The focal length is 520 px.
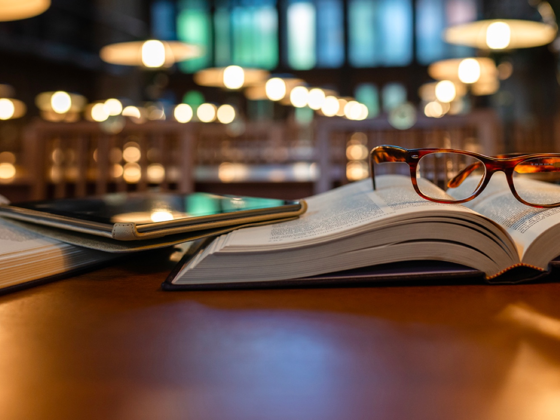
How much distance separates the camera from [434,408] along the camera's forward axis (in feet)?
0.67

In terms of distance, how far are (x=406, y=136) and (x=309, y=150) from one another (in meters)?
2.30

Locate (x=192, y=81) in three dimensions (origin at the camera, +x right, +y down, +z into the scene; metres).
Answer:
(-1.80, -2.64, 10.60)

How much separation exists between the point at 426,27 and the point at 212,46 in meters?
4.33

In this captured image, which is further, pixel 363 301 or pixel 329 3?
pixel 329 3

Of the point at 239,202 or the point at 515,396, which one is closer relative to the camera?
the point at 515,396

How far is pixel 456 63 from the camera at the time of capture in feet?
16.1

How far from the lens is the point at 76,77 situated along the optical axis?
29.5 ft

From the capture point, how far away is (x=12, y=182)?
168 cm

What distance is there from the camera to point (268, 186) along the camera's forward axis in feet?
5.38

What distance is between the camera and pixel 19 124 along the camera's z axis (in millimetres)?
7816

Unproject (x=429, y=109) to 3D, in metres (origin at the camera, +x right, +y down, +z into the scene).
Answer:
(2.34, -1.56, 8.04)

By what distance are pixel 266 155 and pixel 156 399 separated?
3.01 m

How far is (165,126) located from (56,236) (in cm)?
98

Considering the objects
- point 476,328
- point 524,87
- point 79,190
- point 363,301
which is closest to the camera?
point 476,328

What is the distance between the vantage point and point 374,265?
40 cm

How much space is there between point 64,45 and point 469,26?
728 cm

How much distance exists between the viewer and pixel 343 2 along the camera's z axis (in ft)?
33.6

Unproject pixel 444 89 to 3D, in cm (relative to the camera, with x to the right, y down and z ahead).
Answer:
(204, -148, 638)

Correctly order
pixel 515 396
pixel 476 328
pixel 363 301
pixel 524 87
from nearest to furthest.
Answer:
pixel 515 396 < pixel 476 328 < pixel 363 301 < pixel 524 87

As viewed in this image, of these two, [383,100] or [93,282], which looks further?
[383,100]

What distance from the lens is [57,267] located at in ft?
1.42

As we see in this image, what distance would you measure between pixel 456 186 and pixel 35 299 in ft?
1.55
